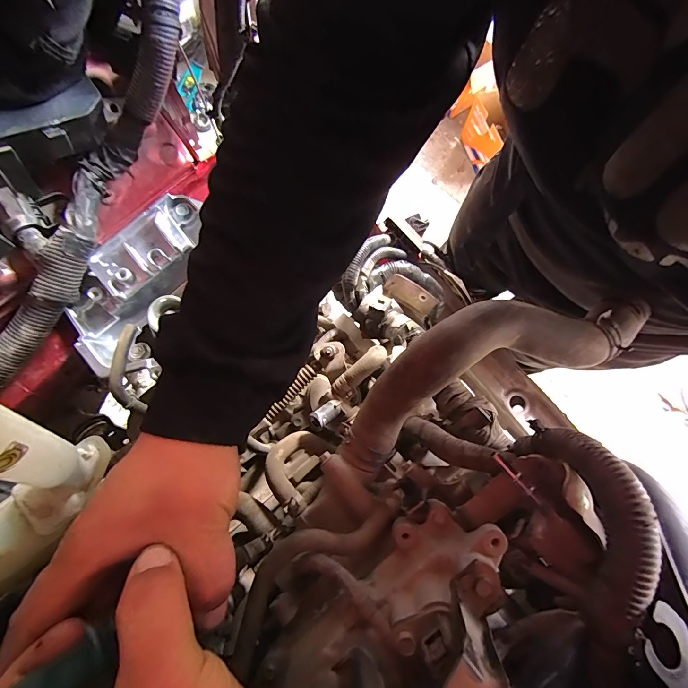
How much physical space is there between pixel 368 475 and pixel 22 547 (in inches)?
9.91

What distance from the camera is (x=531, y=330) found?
297 millimetres

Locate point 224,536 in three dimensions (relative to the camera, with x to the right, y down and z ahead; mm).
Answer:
(-68, 110, 208)

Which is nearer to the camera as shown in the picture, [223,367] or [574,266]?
[223,367]

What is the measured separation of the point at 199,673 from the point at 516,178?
1.330ft

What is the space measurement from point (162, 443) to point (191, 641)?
101mm

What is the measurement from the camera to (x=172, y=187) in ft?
1.504

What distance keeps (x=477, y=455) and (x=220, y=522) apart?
214mm

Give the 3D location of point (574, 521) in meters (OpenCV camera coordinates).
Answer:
(0.155, 0.120, 0.244)

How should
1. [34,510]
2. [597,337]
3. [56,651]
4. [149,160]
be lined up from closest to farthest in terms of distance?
[56,651] < [34,510] < [597,337] < [149,160]

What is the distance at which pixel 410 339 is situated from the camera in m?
0.450

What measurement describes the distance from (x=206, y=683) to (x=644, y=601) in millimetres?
212

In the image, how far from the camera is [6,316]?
0.420m

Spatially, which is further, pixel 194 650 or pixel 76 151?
pixel 76 151

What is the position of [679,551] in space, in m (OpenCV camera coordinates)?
(0.195, 0.120, 0.211)

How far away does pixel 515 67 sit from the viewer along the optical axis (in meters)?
0.188

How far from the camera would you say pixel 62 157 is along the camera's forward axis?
37.0cm

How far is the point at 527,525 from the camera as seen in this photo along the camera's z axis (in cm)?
26.1

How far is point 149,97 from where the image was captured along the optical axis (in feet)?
1.195

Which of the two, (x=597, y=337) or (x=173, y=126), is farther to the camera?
(x=173, y=126)

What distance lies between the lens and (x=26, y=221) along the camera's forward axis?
1.241ft

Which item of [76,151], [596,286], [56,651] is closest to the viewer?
[56,651]

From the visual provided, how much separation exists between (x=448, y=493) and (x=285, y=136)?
337mm
